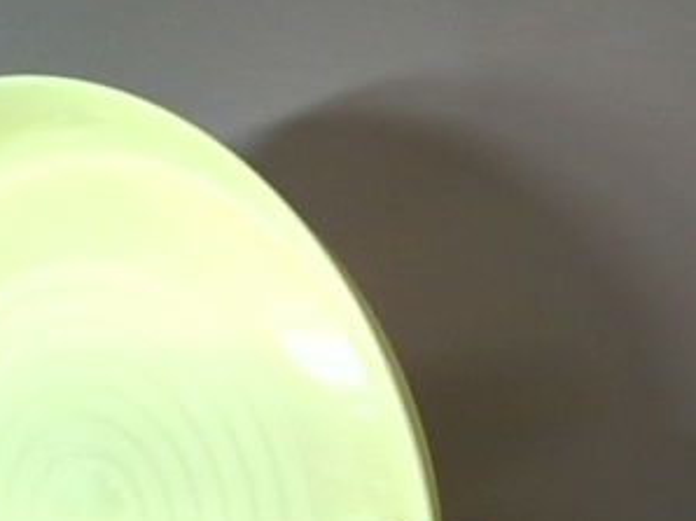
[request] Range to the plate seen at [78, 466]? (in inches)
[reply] It's about 8.2 in away.
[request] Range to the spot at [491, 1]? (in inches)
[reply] It's about 9.3 in away.
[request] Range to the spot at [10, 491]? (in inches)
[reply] It's about 8.5 in away.
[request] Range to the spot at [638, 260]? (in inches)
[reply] It's about 9.0 in away.
